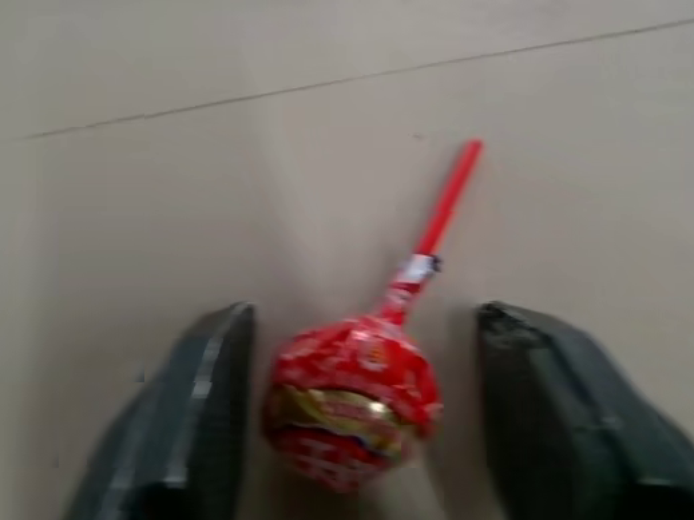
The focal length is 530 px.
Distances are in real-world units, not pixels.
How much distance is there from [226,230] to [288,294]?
0.022 metres

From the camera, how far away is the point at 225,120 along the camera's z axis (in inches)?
5.29

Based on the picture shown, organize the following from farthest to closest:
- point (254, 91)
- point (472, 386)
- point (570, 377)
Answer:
point (254, 91) > point (472, 386) > point (570, 377)

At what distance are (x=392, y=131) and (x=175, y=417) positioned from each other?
0.311 feet

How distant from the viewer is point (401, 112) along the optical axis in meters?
0.139

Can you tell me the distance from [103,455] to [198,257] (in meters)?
0.061

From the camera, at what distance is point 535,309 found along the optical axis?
108 millimetres

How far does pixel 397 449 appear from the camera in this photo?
0.080m

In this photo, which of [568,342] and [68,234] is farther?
[68,234]

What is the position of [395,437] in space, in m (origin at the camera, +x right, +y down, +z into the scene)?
(0.007, 0.027, 0.079)

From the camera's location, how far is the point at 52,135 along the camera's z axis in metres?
0.129

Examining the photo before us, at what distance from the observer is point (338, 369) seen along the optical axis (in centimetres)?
8.1

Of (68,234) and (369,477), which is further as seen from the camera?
(68,234)

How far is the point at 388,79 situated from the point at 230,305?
78 millimetres

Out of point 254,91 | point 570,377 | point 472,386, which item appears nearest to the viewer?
point 570,377

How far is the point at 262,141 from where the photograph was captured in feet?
0.434

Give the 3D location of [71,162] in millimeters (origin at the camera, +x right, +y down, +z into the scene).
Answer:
(-68, -24, 125)

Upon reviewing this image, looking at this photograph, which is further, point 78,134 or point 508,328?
point 78,134

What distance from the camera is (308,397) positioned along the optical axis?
8.1 cm

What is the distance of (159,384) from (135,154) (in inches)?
3.11

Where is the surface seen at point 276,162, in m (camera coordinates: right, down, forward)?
(-0.017, -0.024, 0.129)

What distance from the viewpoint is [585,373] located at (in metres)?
0.071

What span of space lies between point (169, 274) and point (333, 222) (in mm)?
38
